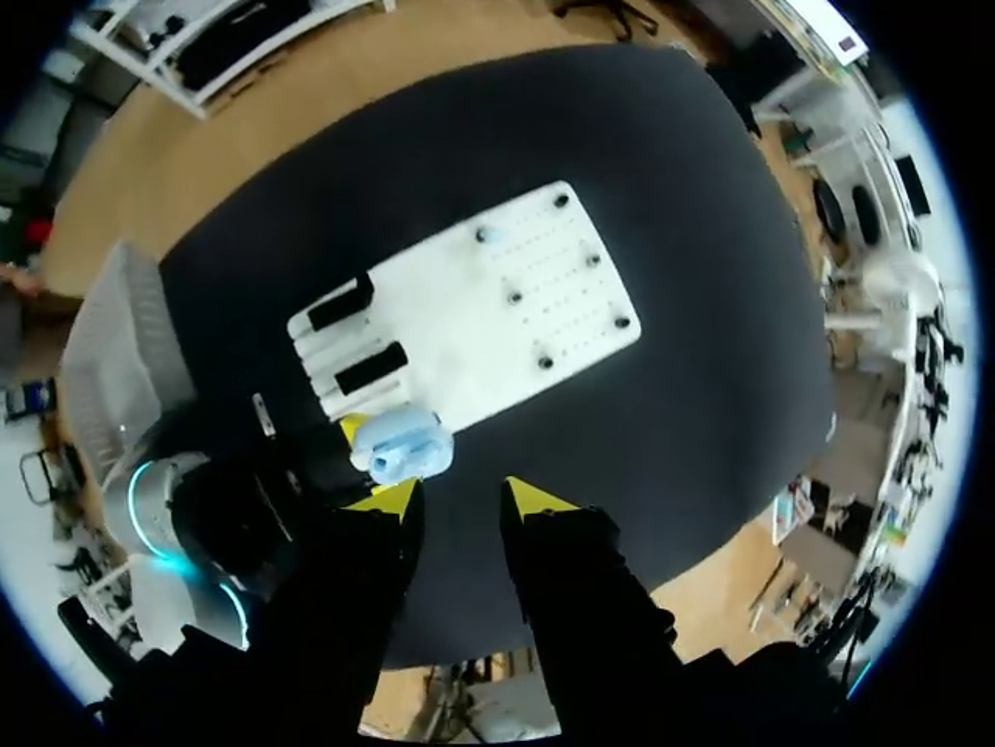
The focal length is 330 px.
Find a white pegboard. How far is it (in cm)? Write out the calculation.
Location: (498, 312)
Edges: (421, 243), (504, 410)
Apparent size = √((504 - 421)² + (410 - 243)²) = 186 px
Real size ≈ 16.3 cm
Depth = focal length × real size / apparent size = 330 × 16.3 / 186 = 28.9 cm
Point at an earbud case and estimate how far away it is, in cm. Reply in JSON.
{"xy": [404, 444], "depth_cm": 17.3}
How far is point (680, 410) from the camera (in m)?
0.29
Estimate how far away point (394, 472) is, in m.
0.17
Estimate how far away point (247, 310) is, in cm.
28.0
